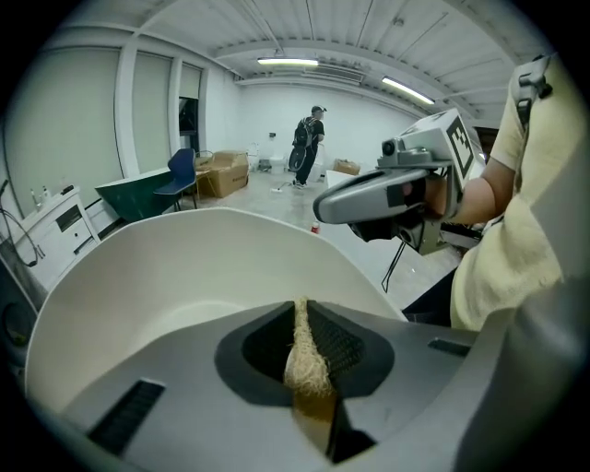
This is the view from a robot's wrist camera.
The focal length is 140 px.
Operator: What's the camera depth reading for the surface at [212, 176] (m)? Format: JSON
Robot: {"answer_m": 1.77}
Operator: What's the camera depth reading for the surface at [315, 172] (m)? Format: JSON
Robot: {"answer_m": 3.36}
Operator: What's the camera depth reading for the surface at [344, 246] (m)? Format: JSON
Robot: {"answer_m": 1.23}
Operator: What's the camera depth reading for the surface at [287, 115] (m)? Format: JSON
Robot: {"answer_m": 3.03}
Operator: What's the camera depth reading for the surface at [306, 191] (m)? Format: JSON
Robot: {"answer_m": 2.76}
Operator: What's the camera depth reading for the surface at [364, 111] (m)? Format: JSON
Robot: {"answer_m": 2.68}
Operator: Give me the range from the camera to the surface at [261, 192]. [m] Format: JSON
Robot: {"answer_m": 2.42}
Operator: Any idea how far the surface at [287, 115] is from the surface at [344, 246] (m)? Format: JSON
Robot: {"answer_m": 3.79}
